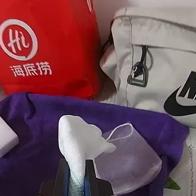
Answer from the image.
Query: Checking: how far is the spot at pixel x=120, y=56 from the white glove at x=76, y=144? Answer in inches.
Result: about 8.7 in
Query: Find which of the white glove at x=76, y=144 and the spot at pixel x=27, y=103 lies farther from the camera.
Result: the spot at pixel x=27, y=103
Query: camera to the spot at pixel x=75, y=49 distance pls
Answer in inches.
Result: about 11.5 in
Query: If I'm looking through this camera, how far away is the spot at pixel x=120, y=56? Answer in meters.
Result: about 0.306 m
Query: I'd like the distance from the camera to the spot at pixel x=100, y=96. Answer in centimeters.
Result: about 38.4 cm
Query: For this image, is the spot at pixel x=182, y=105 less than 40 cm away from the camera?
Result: yes
